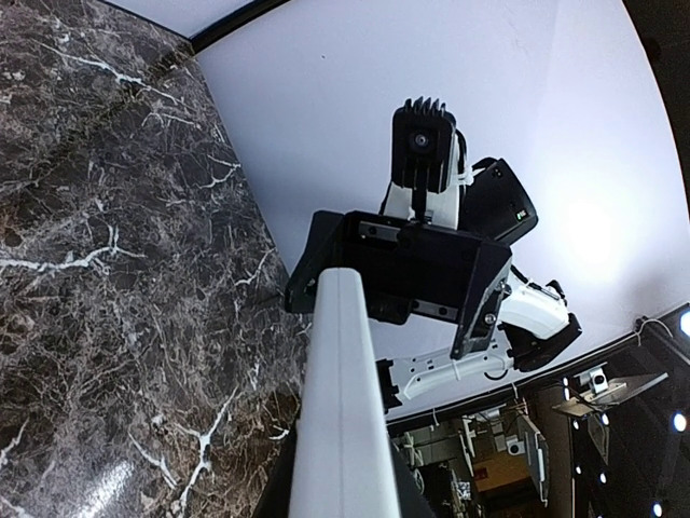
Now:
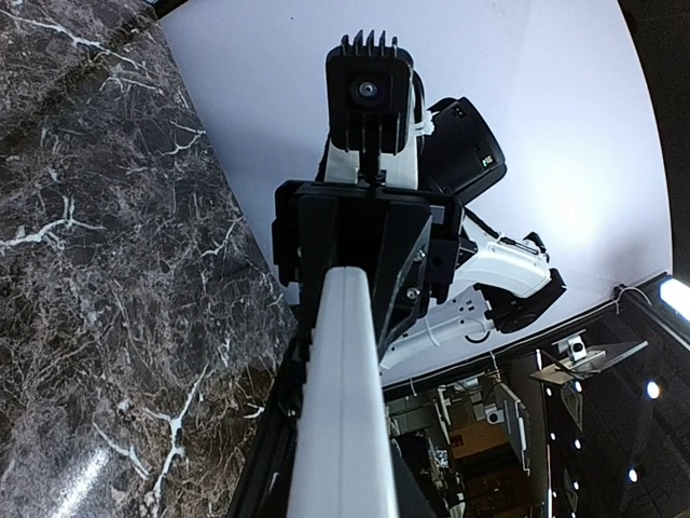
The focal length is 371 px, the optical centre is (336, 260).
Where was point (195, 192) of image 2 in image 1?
[230, 224]
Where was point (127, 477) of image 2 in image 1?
[157, 485]
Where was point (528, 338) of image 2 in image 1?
[549, 371]
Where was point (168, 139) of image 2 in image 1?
[205, 173]
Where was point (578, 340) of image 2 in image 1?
[599, 372]
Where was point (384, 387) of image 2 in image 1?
[407, 417]
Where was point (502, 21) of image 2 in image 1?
[525, 57]
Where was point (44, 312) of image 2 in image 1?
[89, 331]
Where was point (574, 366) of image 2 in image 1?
[594, 398]
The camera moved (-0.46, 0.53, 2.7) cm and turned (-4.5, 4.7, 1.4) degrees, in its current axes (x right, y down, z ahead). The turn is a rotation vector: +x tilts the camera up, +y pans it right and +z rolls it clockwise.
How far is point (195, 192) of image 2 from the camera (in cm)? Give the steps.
Same point in image 1: (230, 224)
Lens distortion: too large to triangulate
Depth ~ 52.4 cm
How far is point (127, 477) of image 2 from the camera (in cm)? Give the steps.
Same point in image 1: (157, 485)
Lens distortion: too large to triangulate
Depth ~ 23.4 cm
